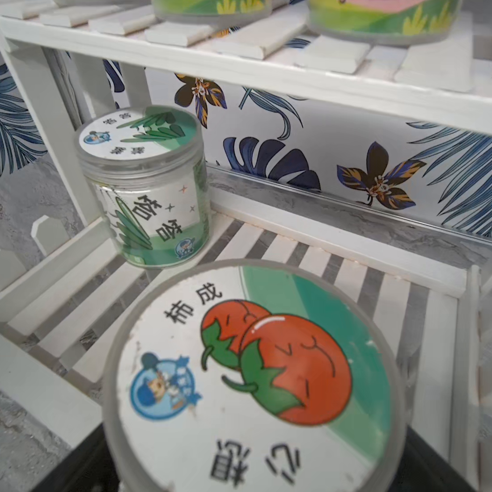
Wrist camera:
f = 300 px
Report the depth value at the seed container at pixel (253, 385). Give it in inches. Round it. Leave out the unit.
3
